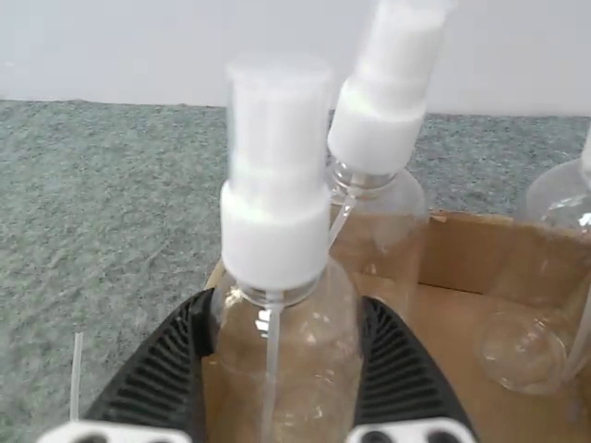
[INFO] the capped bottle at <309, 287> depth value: 9.1 cm
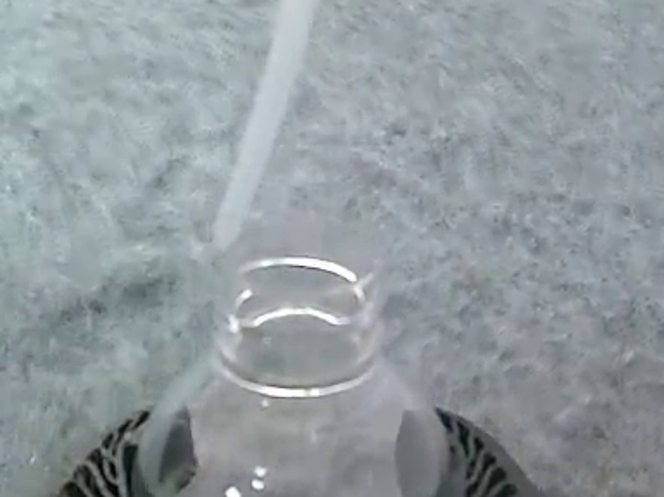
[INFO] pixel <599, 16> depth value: 37.7 cm
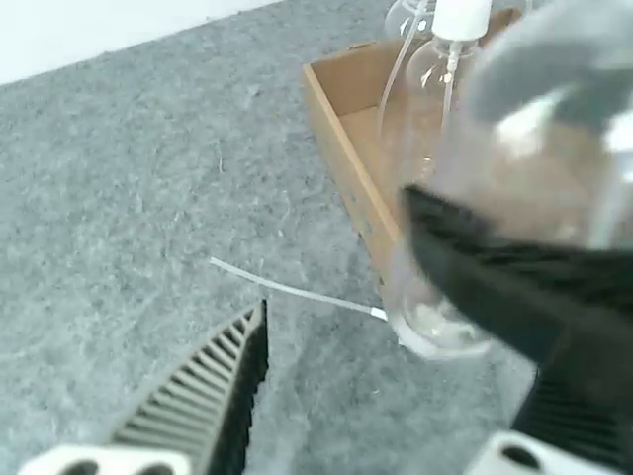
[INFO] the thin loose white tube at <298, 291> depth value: 26.1 cm
